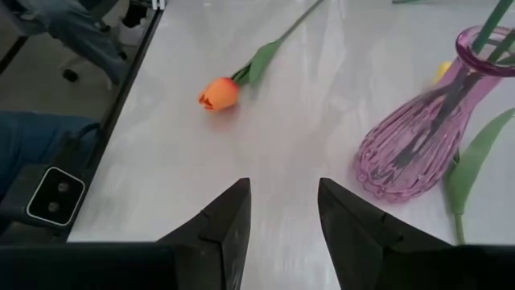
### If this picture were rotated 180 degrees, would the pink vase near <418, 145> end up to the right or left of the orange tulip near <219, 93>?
left

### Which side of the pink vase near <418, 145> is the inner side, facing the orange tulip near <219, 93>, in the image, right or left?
left

